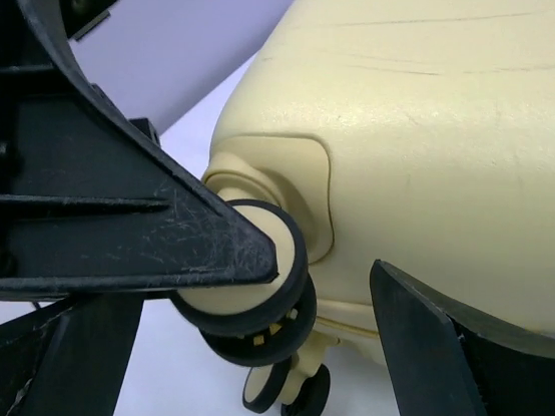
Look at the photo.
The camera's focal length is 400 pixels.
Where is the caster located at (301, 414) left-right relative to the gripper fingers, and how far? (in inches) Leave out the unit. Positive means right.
1.1

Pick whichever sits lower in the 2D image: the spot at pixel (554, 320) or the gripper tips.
the spot at pixel (554, 320)

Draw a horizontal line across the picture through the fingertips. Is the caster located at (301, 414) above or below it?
below

